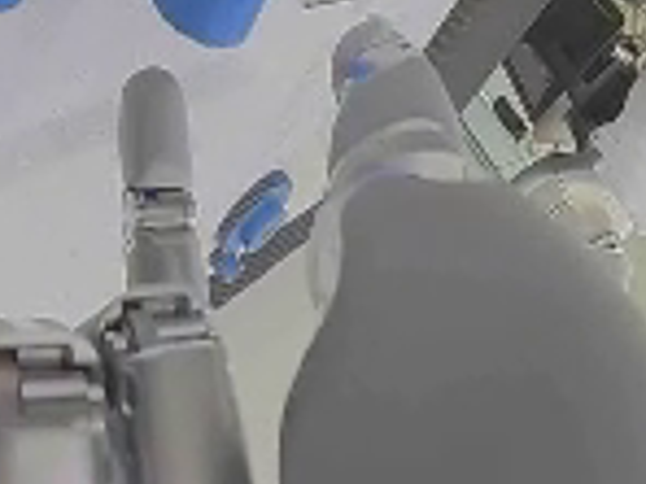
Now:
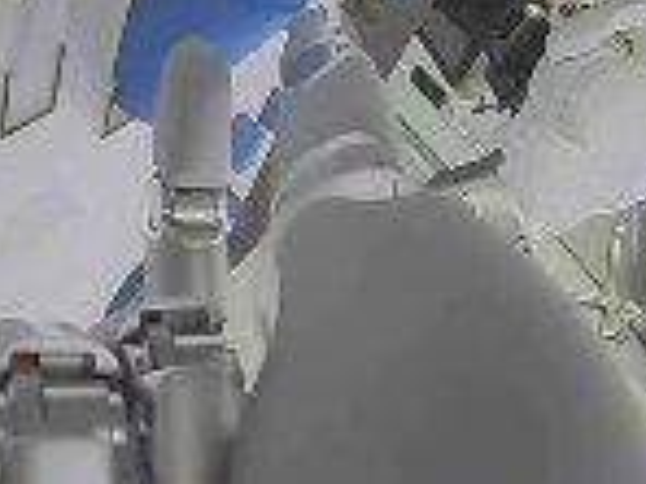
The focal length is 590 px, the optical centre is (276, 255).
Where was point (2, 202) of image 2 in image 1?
[193, 44]
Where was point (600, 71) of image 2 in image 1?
out of view
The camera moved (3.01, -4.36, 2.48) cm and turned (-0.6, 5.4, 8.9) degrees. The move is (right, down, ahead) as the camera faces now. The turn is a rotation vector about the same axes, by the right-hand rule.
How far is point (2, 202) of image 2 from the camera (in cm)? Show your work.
Match in image 1: (193, 44)
Lens distortion: too large to triangulate
Depth by eye ≈ 18.1 cm
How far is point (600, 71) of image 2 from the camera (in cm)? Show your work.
Match in image 1: out of view, so can't triangulate
Depth by eye ≈ 34.0 cm
